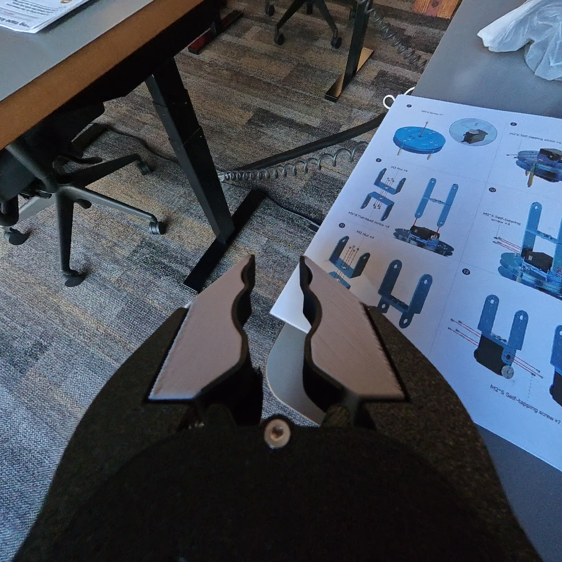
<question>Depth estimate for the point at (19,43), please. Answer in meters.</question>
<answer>0.301 m from the camera.</answer>
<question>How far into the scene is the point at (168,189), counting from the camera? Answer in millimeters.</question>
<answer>1181 mm or so.</answer>
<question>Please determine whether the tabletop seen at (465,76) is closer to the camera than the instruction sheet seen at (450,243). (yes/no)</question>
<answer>no</answer>
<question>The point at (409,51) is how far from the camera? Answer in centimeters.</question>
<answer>Close to 158.4 cm.</answer>
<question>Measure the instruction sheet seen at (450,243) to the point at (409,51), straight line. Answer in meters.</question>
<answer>About 2.187 m apart.</answer>
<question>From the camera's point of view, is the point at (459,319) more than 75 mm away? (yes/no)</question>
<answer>yes</answer>
